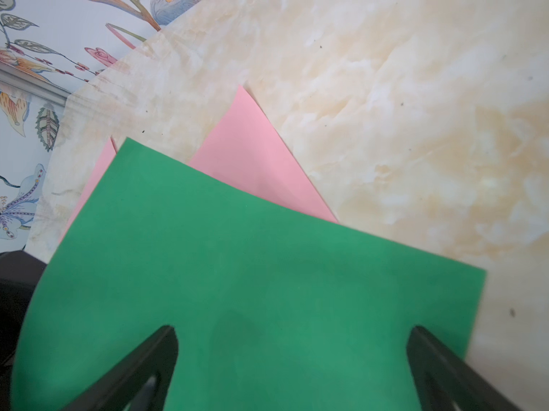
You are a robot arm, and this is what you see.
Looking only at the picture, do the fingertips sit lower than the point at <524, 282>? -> Yep
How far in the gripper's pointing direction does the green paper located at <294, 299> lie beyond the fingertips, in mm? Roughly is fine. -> 30
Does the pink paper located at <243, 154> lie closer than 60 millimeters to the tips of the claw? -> Nope
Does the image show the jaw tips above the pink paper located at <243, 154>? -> Nope
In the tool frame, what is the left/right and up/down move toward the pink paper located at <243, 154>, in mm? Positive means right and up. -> (-37, 41)
